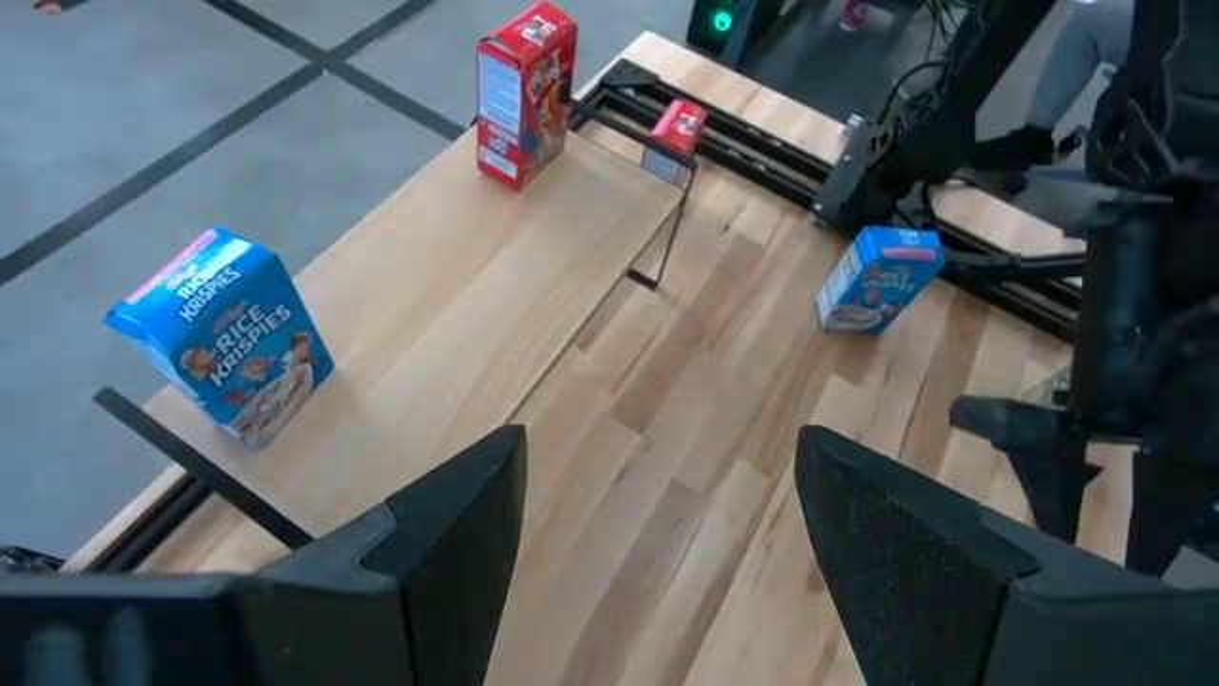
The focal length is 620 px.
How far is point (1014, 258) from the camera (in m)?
0.693
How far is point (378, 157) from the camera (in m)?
1.905
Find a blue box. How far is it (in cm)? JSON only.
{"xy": [877, 277], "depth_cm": 60.3}
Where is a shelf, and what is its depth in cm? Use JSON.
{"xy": [477, 286], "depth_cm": 47.3}
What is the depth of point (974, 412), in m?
0.359
